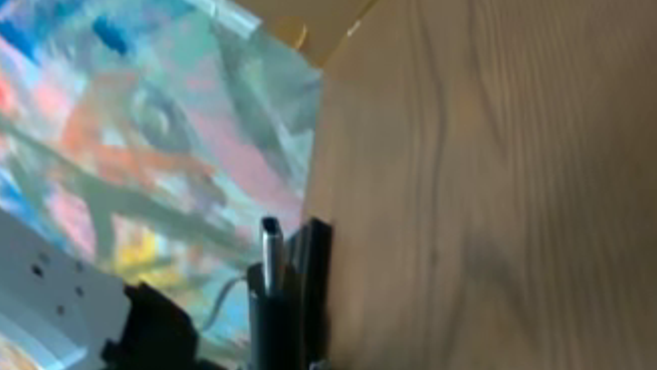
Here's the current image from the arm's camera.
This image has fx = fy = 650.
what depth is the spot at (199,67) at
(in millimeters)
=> about 940 millimeters
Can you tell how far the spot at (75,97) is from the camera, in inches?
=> about 39.0 inches
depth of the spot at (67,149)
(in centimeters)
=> about 106.9 centimeters
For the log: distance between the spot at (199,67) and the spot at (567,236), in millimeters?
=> about 690 millimeters
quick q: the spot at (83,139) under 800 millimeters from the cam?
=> nope
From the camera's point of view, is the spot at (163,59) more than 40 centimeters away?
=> yep
